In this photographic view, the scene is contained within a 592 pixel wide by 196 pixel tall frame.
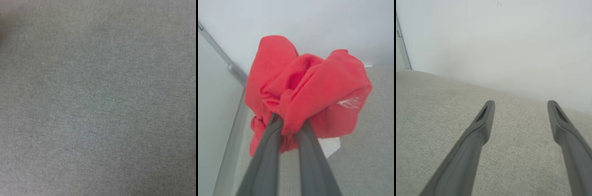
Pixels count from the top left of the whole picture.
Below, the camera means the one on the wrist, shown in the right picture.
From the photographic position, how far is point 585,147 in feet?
0.193

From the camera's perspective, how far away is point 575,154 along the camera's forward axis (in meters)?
0.059

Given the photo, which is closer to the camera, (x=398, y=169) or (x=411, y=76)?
(x=398, y=169)

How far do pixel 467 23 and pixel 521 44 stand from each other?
0.260 metres

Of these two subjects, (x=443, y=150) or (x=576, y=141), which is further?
(x=443, y=150)

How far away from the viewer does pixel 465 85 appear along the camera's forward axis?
44.6cm

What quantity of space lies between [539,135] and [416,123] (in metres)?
0.219

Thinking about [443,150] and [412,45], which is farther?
[412,45]

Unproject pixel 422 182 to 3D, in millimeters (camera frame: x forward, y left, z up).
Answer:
(167, 82, -98)

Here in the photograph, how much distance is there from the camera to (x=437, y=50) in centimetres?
75.9

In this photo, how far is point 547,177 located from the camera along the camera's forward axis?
158 mm

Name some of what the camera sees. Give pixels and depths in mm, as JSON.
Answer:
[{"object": "vertical metal strip", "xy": [398, 35], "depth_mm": 853}, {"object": "pale wall", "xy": [536, 40], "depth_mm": 460}]

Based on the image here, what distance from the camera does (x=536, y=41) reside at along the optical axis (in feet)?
1.511

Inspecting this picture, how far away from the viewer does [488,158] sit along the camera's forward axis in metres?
0.188

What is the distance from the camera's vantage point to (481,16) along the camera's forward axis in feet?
1.786

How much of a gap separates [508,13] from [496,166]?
50.5cm

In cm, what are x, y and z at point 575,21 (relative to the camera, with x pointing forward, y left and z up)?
(37.0, -25.4, 24.4)

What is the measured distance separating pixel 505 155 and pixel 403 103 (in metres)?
0.263
